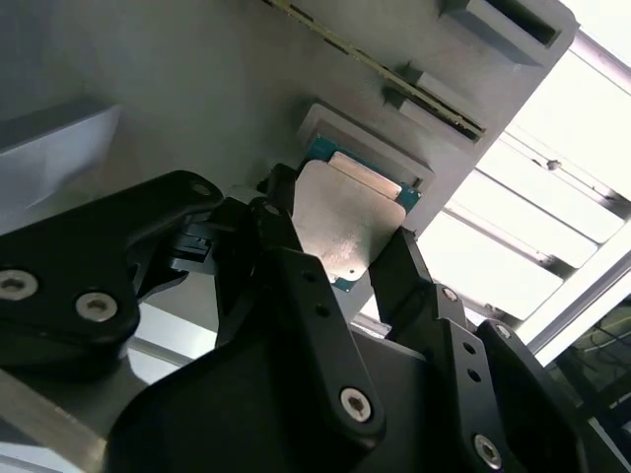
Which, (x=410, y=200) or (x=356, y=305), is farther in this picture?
(x=356, y=305)

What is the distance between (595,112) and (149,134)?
190 mm

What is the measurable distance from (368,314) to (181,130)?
0.132 metres

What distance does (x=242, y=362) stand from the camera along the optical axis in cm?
7.0

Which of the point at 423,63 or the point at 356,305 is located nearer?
the point at 423,63

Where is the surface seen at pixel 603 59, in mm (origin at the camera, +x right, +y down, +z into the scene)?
(117, -70, 155)

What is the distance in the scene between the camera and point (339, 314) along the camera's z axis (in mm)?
80

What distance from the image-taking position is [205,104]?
157 mm

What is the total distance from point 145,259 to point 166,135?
3.50 inches

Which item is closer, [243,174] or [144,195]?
[144,195]

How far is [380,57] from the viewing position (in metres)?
0.148

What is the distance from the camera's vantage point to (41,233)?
2.77 inches

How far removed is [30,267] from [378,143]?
0.396 feet

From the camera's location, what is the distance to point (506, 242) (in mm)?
195

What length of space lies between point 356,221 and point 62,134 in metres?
0.104

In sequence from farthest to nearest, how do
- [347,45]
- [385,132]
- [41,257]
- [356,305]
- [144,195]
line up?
[356,305] → [385,132] → [347,45] → [144,195] → [41,257]

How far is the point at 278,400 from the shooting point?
2.61 inches

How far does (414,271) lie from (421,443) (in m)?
0.068

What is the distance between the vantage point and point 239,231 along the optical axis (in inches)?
4.25

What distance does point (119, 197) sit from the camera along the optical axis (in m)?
0.089

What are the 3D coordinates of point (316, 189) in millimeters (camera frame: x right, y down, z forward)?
(1, -16, 137)

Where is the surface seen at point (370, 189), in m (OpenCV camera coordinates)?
(0.020, -0.016, 0.138)

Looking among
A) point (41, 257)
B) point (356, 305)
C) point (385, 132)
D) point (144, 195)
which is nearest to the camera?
point (41, 257)
